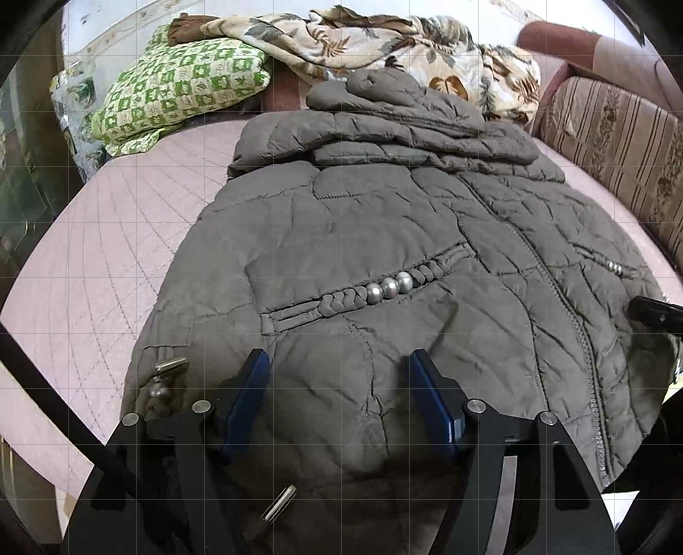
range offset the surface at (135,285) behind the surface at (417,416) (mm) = 79
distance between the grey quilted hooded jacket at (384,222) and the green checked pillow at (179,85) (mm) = 596
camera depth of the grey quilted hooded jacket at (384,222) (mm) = 171
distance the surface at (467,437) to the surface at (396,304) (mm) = 81
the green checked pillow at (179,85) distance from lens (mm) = 375
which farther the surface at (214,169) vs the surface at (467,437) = surface at (214,169)
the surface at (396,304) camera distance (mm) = 136
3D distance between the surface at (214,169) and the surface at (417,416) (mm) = 391
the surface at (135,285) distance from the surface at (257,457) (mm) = 183
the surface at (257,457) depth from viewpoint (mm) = 87
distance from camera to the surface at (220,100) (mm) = 442
